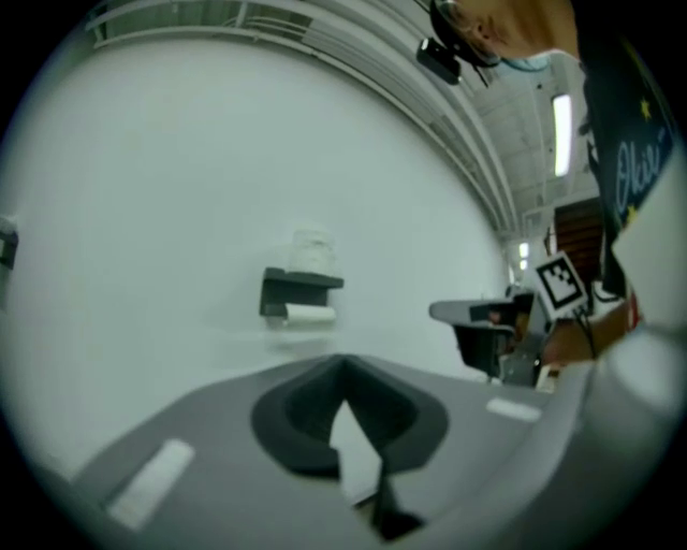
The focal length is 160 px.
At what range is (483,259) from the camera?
134.8 cm

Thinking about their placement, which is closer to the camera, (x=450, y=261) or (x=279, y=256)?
(x=279, y=256)

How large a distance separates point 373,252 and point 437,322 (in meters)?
0.501

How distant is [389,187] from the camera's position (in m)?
0.649

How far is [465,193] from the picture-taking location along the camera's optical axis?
1373 mm

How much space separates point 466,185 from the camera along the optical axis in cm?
150.6

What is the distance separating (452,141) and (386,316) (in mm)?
1855

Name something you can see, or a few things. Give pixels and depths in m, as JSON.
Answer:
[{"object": "holder", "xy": [298, 289], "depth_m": 0.388}]

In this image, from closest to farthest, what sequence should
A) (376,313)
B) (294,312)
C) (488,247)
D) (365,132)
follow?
(294,312) → (376,313) → (365,132) → (488,247)

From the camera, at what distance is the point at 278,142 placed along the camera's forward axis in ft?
1.350

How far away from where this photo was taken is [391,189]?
2.143 feet

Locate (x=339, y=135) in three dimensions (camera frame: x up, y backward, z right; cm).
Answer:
(57.3, -55.2, -2.6)

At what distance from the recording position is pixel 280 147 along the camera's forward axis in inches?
16.28

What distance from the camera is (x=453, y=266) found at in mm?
882

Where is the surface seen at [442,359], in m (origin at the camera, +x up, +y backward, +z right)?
(-0.448, -0.717, 0.507)

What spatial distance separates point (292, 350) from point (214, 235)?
32.7 cm

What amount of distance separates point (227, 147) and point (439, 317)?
0.624 metres

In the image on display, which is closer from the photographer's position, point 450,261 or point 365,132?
point 365,132
